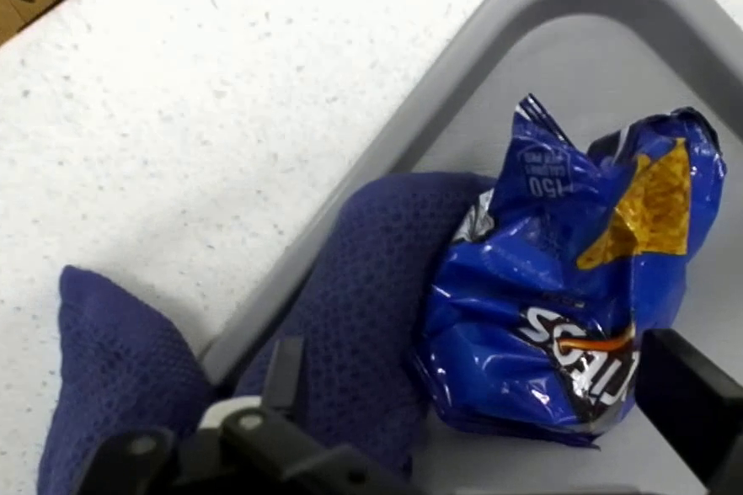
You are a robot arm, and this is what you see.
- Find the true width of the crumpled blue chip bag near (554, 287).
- 8.4 centimetres
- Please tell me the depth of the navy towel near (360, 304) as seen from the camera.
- 20.6 centimetres
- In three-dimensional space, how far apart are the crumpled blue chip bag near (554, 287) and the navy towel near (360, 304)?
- 6.4 centimetres
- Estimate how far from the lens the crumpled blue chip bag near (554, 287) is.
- 20.2 centimetres
